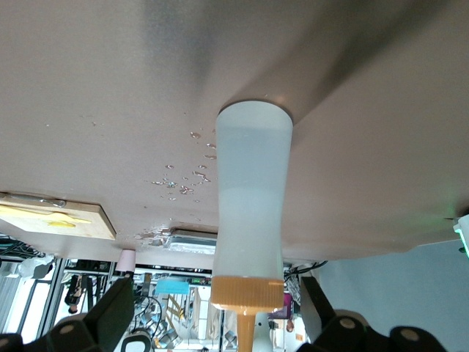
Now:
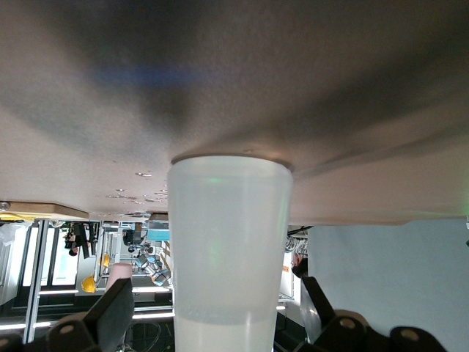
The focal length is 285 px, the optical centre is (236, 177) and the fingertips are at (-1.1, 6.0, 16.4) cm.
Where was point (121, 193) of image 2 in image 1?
[166, 173]
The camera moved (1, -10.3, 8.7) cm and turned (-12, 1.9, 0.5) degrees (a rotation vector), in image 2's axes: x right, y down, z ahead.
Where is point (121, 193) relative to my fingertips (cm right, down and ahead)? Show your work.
Same point in image 1: (166, 173)
Lens distortion: small
Corrected for the turn = (166, 173) rotated by (12, -1.9, -0.5) degrees = (154, 113)
Parallax in y = 113 − 193 = -80 px
Pixels from centre = 113 − 177 = -64 px
Depth = (focal length × move down − pixels from centre × move ahead) ÷ parallax = (285 × (-10.3) − (-64) × 8.7) ÷ (-80) = (-2935.5 − (-556.8)) ÷ (-80) = -2378.7 ÷ (-80) = 29.7 cm
Right of the camera = (x − centre x) × depth ÷ focal length = (121 − 236) × 29.7 ÷ 285 = -12.0 cm
Down from the camera = (y − centre y) × depth ÷ focal length = (193 − 177) × 29.7 ÷ 285 = 1.7 cm
From the fingertips = (right, down, depth) − fingertips = (-12.0, 1.7, 29.7) − (-1.1, 6.0, 16.4) = (-10.9, -4.3, 13.3) cm
Would the fingertips close on that exact spot? no
